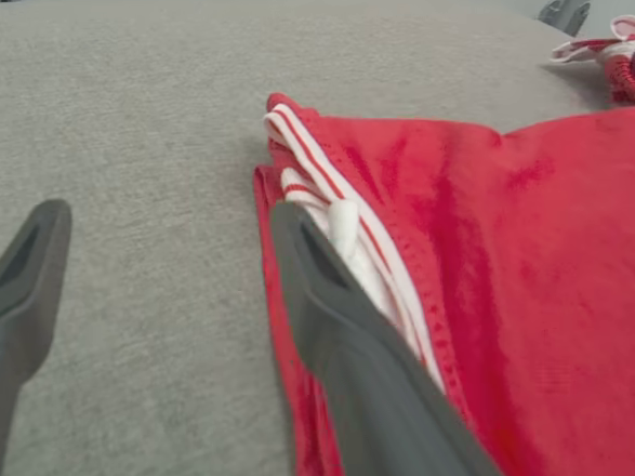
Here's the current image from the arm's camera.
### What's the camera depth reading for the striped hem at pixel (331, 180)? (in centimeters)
Looks like 18.2 cm.

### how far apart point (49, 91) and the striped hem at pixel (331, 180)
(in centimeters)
approx 13.0 cm

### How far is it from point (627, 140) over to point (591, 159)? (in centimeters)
It comes to 2.0 cm.

